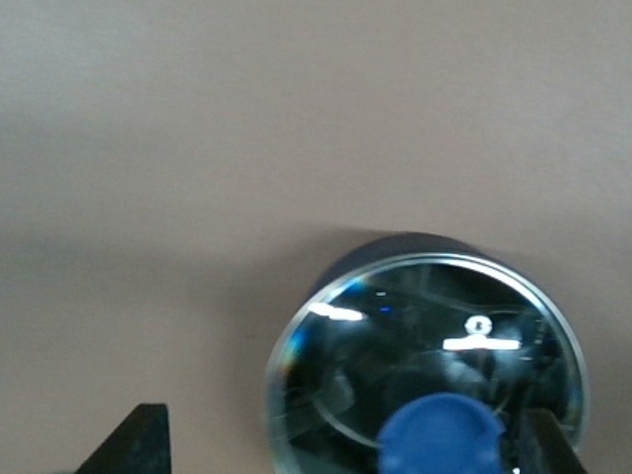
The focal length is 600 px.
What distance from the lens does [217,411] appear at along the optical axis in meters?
0.410

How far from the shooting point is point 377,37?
0.365 meters

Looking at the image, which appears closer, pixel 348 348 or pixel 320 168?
pixel 348 348

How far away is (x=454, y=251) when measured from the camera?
1.051ft

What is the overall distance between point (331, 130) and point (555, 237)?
16.3 centimetres

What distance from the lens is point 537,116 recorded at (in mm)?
367

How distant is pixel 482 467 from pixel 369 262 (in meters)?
0.110

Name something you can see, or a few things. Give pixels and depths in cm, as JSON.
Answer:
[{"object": "blue knob", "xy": [439, 459], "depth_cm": 27.0}]

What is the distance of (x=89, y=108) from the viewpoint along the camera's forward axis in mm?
382

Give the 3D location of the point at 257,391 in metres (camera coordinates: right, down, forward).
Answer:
(-0.038, 0.103, 0.406)

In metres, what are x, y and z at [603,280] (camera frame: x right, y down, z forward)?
(0.193, 0.030, 0.381)

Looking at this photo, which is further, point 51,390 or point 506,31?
point 51,390

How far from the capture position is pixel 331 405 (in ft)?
1.049

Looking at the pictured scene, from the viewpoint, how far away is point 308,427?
1.062ft

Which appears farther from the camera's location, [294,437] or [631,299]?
[631,299]

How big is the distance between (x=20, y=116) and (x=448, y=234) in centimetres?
27.7

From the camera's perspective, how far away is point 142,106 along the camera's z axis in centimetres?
38.0

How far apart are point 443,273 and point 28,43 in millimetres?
285
